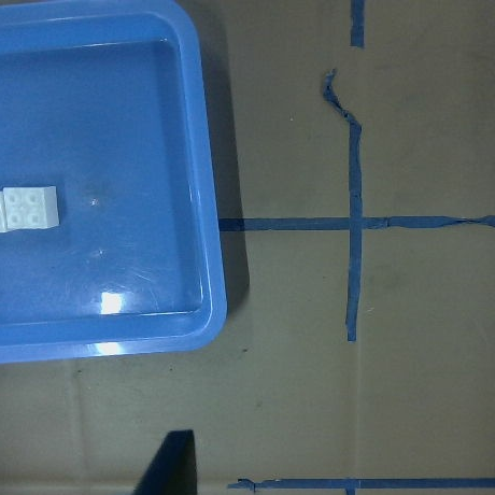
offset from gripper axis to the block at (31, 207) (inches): 9 left, 3 up
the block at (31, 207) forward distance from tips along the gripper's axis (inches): 9
